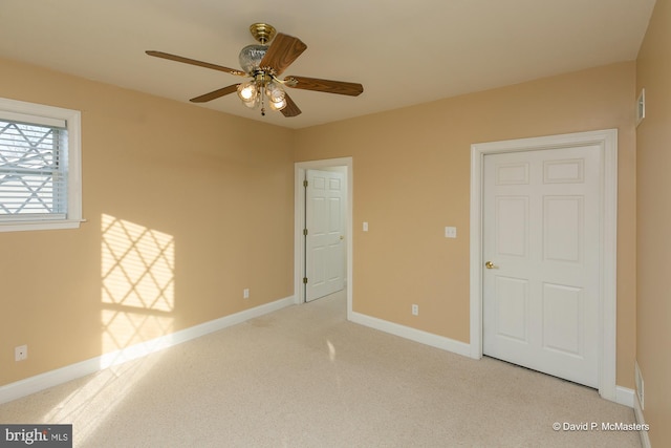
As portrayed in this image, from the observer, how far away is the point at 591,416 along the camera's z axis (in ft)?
7.74

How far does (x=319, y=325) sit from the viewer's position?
4.08 m

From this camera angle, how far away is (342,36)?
213 cm

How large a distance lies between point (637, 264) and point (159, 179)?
404 cm

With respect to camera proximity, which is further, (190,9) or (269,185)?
(269,185)

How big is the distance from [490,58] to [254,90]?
5.69ft

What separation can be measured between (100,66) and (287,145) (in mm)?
2398

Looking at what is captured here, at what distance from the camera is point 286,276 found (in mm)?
4789

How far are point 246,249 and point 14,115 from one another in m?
2.41

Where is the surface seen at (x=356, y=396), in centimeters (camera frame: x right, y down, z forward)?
(16, 131, 260)

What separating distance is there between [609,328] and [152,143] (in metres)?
4.21

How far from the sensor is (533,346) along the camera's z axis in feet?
9.81

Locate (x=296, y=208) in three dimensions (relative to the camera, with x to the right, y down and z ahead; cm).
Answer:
(-56, -23, 486)

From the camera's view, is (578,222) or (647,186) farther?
(578,222)

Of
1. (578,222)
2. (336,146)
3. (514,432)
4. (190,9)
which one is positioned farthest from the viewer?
(336,146)

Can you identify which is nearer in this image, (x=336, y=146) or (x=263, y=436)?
(x=263, y=436)

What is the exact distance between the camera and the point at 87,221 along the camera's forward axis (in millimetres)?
2893

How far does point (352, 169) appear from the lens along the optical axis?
4.14 metres

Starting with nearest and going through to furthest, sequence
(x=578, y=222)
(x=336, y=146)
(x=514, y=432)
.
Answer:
(x=514, y=432)
(x=578, y=222)
(x=336, y=146)

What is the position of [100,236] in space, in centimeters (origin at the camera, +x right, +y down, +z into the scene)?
(-207, 11, 299)

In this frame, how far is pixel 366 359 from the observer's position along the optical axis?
3217 millimetres

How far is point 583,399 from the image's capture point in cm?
256

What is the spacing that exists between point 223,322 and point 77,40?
2969 mm
